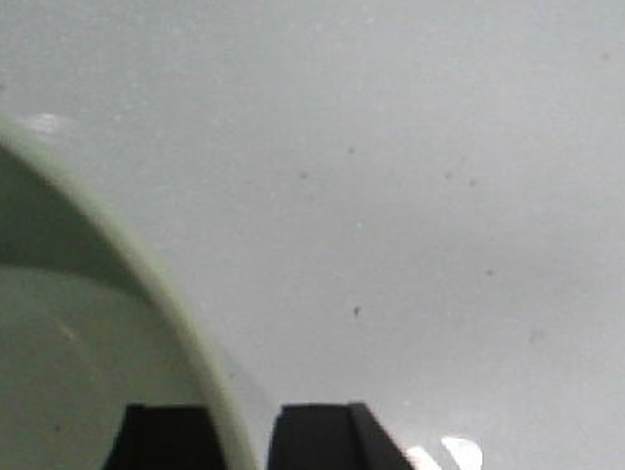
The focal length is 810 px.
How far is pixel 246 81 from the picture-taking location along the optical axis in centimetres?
15.3

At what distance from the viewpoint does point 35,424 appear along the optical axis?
149mm

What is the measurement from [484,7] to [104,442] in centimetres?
10.8

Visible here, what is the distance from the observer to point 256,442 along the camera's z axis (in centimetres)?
15.8

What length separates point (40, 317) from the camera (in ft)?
0.486

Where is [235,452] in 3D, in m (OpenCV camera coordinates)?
(-0.012, 0.035, 0.128)

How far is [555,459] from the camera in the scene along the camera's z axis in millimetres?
162

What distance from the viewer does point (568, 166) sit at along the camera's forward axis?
0.158 meters

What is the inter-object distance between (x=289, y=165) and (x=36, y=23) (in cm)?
5.4

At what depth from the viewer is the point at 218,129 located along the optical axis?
0.153m

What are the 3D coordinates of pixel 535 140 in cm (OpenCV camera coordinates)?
(4.2, -1.8, 15.8)

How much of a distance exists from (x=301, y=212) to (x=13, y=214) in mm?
54

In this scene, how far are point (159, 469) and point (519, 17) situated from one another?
0.108 m

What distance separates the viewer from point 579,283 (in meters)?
0.160

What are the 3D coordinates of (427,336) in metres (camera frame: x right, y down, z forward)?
(0.022, 0.019, 0.158)

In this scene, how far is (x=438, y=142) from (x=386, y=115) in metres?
0.011

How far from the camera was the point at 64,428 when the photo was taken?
14.9 centimetres

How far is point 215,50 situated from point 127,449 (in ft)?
0.272
